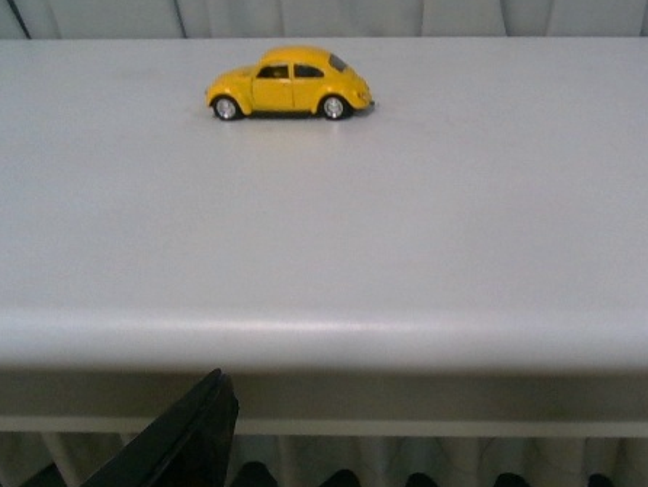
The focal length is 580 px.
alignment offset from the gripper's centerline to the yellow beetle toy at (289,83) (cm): left 8.6, down 3.9
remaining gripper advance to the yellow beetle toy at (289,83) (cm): 34.4
